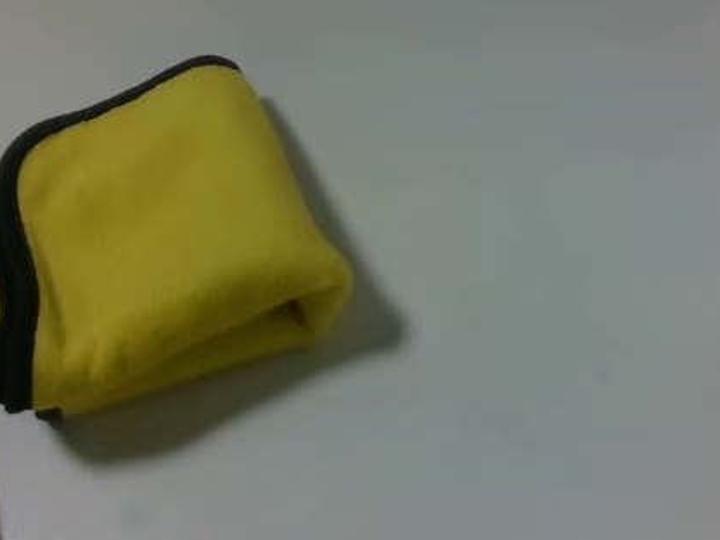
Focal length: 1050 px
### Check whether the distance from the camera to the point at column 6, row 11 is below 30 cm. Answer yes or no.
no

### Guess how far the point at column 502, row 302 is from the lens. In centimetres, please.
I'd say 45.6 cm.

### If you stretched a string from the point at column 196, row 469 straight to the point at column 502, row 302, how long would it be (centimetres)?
Straight line: 14.6 cm.

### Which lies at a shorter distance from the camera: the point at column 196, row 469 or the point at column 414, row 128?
The point at column 196, row 469 sits closer.

